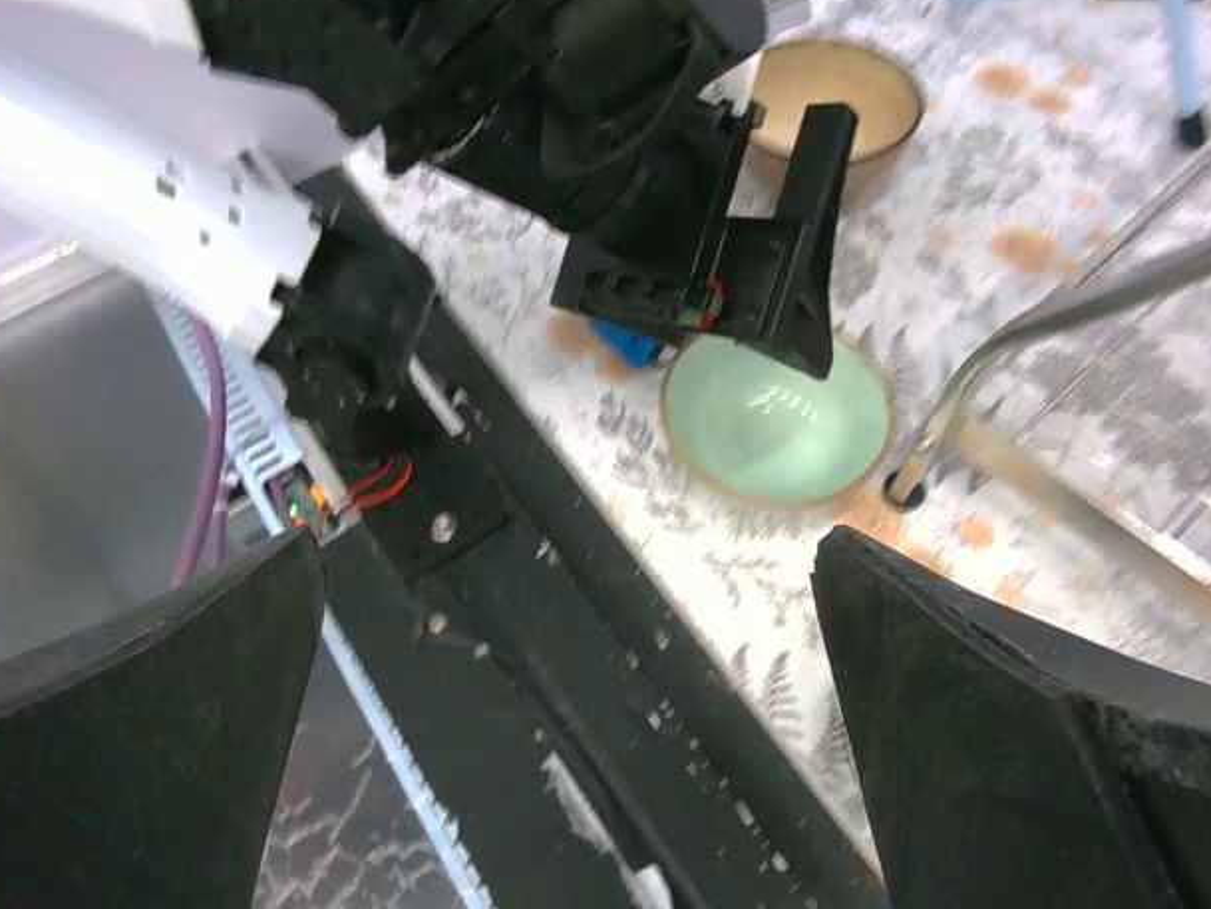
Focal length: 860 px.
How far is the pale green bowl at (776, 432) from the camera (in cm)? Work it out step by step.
Real span ≈ 13.1 cm
Edges: (662, 416), (890, 427)
Span in pixels = √((890 − 662)² + (427 − 416)²) = 228 px
Distance = focal length × real span / span in pixels = 860 × 13.1 / 228 = 49.4 cm
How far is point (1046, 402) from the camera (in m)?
0.50
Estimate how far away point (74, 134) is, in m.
0.35
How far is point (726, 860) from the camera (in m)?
0.39
